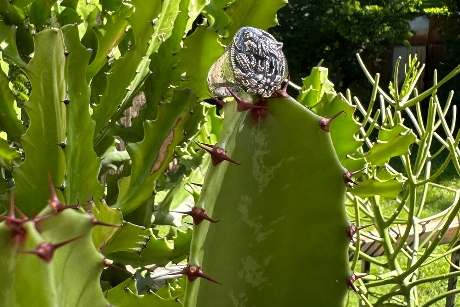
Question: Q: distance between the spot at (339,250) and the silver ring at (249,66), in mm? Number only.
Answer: 62

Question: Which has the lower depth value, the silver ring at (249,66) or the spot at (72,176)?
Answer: silver ring at (249,66)

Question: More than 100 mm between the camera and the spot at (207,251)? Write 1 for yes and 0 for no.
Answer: 1

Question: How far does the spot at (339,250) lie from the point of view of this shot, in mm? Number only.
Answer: 300

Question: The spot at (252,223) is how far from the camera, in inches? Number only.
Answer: 11.8

